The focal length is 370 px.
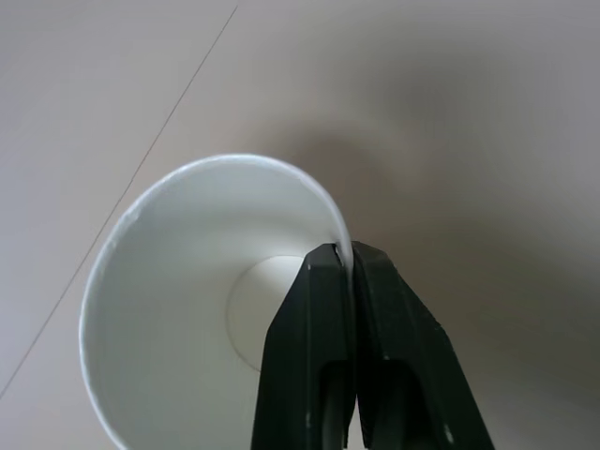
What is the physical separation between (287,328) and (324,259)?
0.063 ft

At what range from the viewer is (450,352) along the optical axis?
0.202ft

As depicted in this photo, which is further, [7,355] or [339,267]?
[7,355]

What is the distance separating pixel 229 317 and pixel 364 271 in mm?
94

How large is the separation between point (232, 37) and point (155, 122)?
74 millimetres

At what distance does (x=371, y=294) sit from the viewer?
0.07 metres

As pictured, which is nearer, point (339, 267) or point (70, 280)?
point (339, 267)

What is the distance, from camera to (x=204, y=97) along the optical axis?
0.23 meters

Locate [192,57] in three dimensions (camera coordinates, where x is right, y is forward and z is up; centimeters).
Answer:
(-6.9, 23.7, 10.9)

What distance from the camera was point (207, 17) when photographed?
0.24 meters

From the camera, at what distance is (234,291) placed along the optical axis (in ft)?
0.51

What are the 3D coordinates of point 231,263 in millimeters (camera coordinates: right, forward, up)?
(-27, 145, -15)

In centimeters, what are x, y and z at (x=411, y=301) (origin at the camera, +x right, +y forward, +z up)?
(2.0, 6.7, -1.4)

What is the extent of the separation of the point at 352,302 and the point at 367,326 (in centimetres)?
1.0

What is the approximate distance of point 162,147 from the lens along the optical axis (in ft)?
0.77

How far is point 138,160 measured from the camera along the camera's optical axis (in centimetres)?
24.4

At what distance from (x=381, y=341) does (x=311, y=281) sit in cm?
1.8

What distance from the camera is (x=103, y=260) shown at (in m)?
0.09

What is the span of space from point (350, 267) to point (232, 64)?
0.18 meters

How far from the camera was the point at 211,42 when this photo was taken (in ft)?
0.76
